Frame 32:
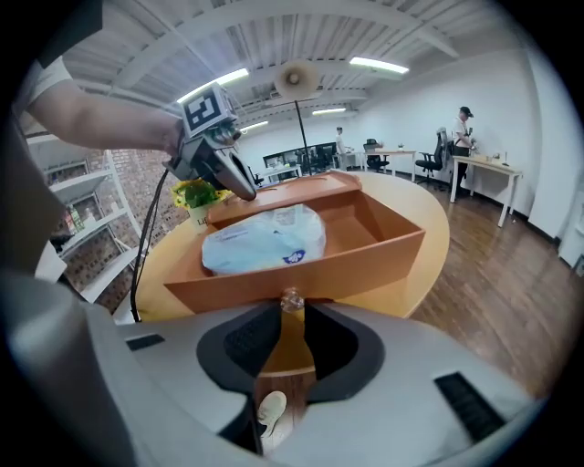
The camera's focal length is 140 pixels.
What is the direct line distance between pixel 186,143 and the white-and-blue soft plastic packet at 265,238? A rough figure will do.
0.18 meters
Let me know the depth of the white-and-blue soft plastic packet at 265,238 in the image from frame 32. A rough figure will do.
0.13 meters
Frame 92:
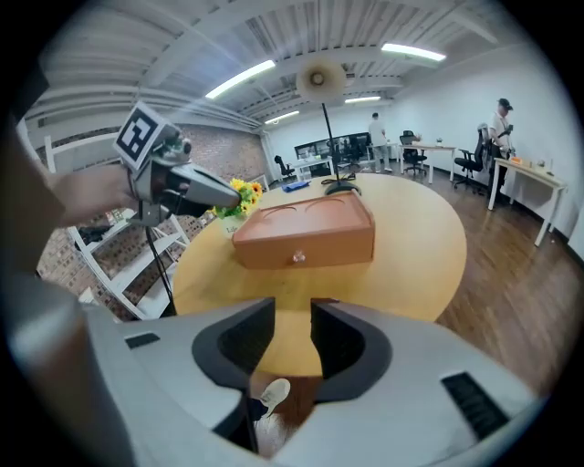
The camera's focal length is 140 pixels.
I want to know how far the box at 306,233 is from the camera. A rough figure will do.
0.20 meters
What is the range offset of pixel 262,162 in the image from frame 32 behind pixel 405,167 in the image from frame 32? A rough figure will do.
1.58 meters
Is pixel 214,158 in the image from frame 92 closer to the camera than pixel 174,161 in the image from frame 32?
no
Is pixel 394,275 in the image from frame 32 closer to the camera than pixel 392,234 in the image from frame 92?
yes
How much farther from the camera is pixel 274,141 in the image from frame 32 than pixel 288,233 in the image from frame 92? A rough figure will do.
4.43 meters
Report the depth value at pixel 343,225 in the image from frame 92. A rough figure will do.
0.19 meters
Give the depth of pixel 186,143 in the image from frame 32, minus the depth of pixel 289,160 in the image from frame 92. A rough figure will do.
-4.84 meters
